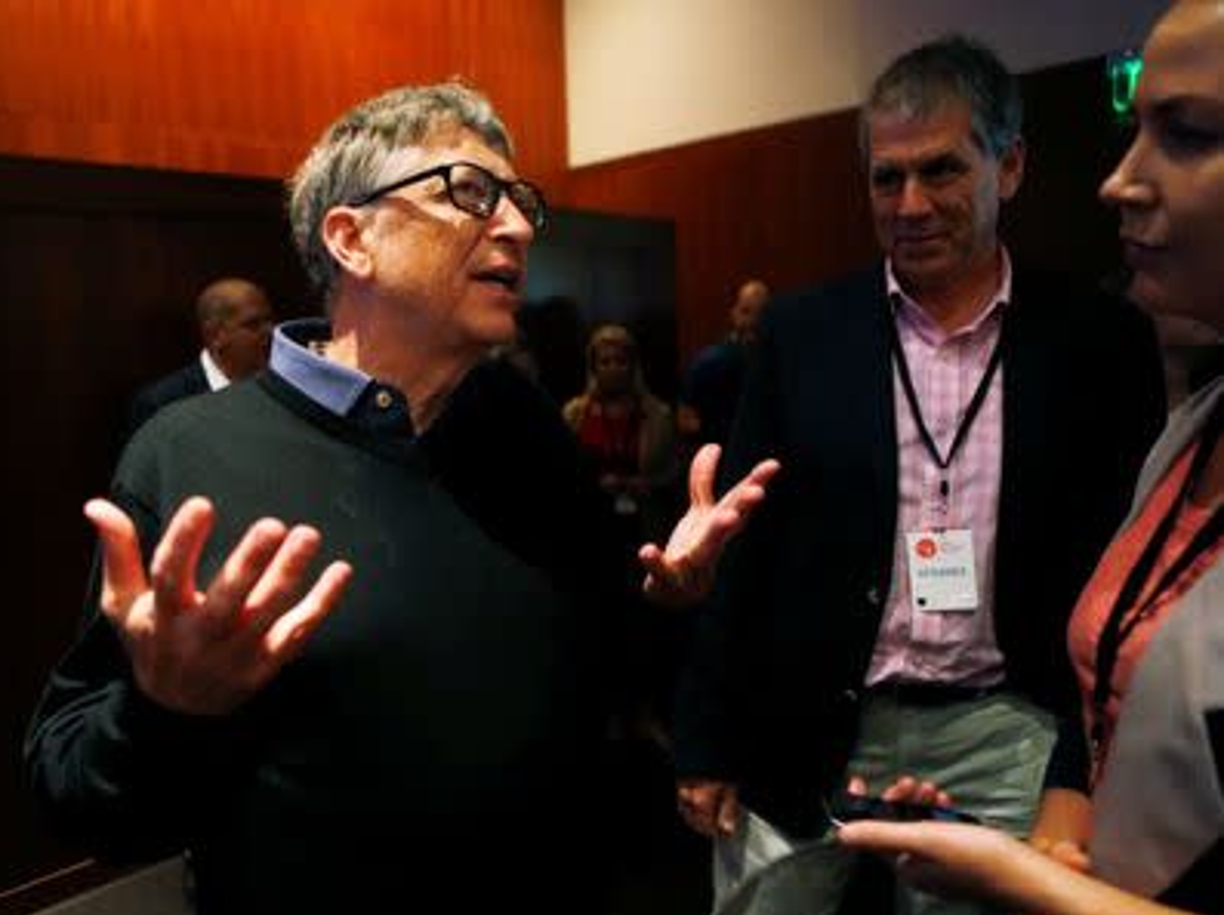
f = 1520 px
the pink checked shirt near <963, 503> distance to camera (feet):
5.1
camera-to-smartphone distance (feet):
3.9
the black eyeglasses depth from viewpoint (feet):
4.6
